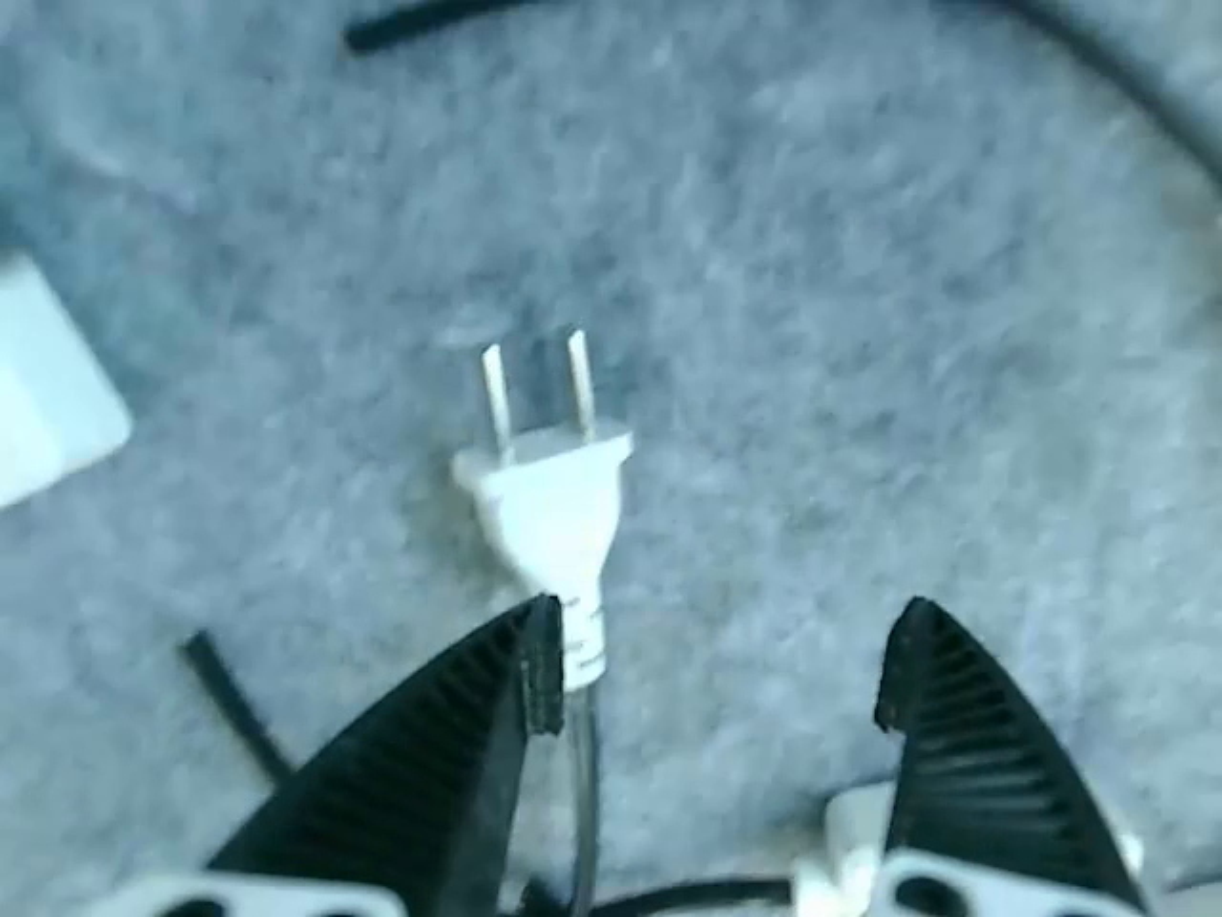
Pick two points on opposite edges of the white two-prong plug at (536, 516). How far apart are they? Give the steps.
True size: about 2.2 cm
Edge pixels: (490, 539), (619, 477)
Size in the image = sqrt((619 - 490)^2 + (539 - 477)^2) = 143 px
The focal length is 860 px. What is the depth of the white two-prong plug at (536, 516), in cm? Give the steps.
Distance = focal length * true size / size in the image = 860 * 2.2 / 143 = 13.2 cm
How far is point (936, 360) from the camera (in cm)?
13.4
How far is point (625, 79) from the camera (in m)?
0.118
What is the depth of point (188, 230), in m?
0.121
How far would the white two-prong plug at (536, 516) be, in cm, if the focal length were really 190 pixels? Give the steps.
Distance = focal length * true size / size in the image = 190 * 2.2 / 143 = 2.9 cm
